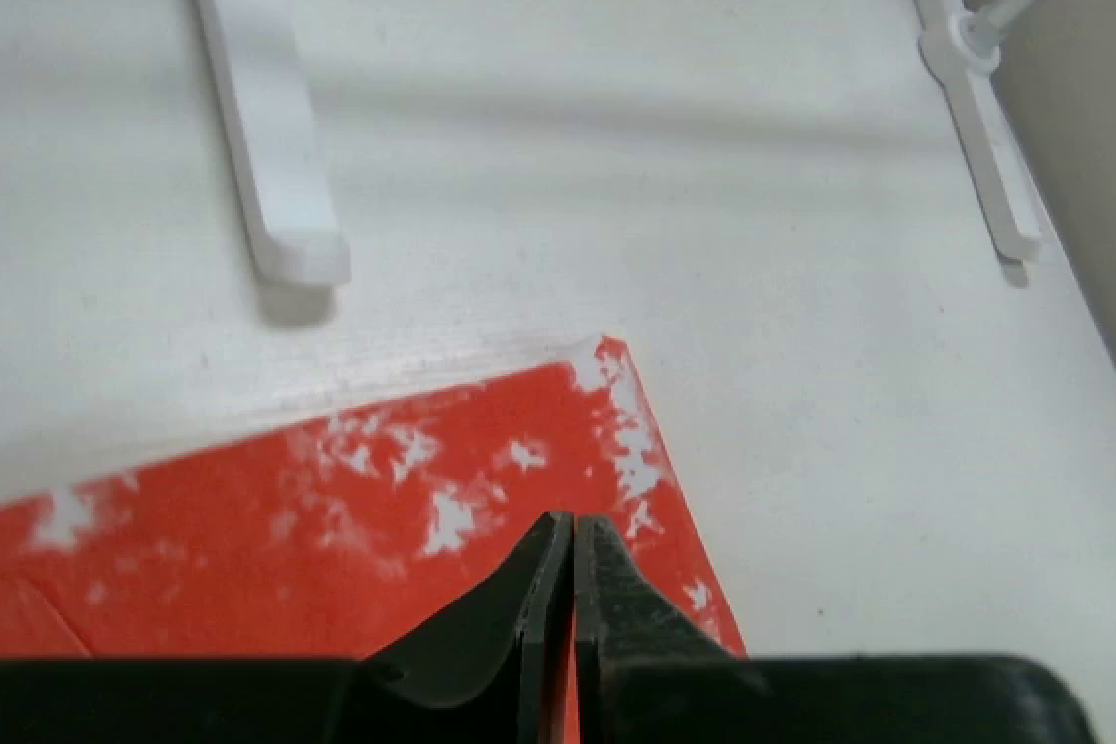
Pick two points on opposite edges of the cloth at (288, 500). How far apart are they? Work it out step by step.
Actual size ≈ 22.6 cm
Opposite edges: (6, 505), (681, 494)
Apparent size = sqrt((681 - 6)^2 + (505 - 494)^2) = 675 px
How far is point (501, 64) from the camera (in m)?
0.384
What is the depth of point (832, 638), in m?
0.379
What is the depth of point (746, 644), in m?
0.354
